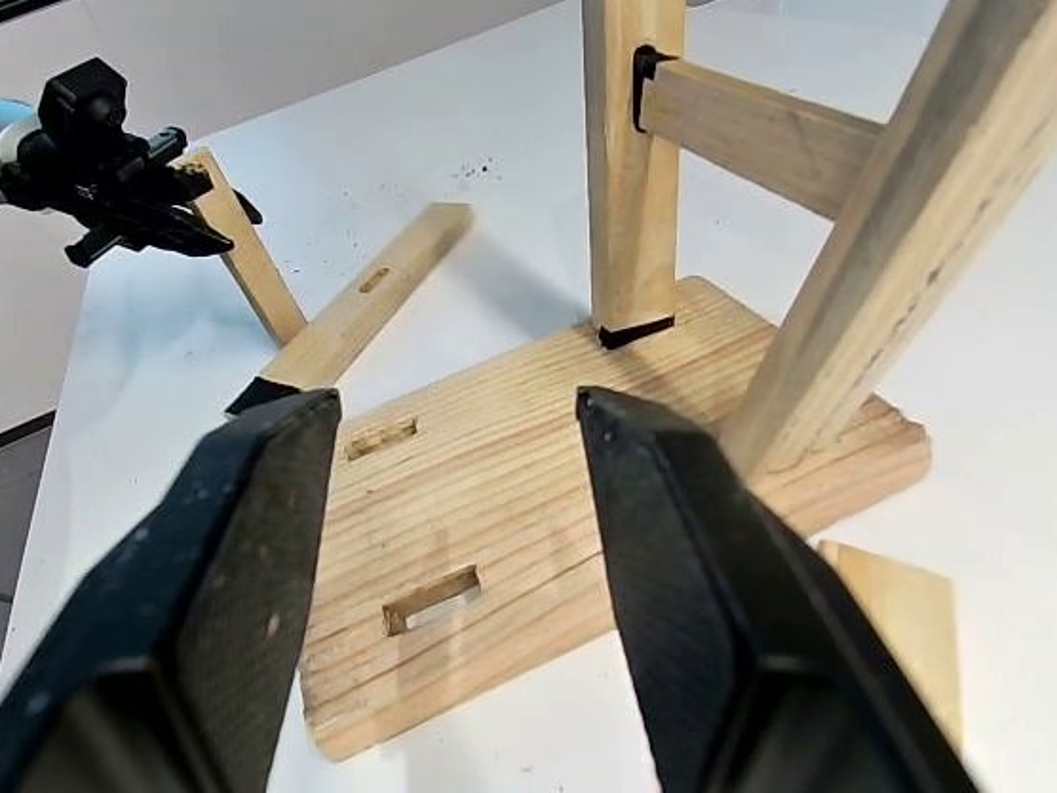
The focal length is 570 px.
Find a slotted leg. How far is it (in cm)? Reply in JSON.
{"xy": [1002, 84], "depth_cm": 10.2}
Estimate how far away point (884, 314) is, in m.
0.144
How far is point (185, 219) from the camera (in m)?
0.316
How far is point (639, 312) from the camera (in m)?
0.262
